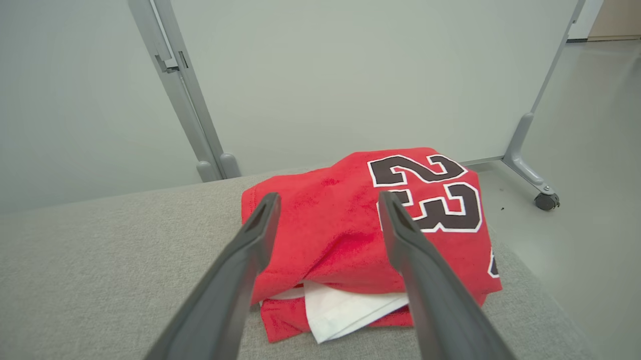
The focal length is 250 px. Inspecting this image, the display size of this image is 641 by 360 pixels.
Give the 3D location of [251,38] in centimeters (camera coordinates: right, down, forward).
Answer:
(-14.1, -28.5, 50.3)

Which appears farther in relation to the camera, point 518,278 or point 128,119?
point 128,119

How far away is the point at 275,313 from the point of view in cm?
19.3

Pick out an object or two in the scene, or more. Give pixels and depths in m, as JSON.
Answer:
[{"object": "folded red jersey", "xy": [341, 240], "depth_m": 0.186}]

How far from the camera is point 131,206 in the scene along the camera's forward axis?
338mm

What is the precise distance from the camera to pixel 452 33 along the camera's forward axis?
21.42 inches

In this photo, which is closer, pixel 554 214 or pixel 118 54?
pixel 118 54

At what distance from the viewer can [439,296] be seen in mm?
62

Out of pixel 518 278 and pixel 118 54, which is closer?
pixel 518 278

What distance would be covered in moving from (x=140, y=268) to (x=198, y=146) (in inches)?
16.72

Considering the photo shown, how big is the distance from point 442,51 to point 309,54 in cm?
30.9

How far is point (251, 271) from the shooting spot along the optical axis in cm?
7.1

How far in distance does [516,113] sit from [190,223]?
2.771ft

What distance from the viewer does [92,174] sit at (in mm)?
608

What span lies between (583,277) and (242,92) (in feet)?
3.01

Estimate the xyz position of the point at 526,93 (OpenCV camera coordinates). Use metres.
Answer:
(0.559, -0.228, 0.652)

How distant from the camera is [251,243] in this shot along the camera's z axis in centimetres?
7.5

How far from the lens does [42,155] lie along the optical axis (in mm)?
561
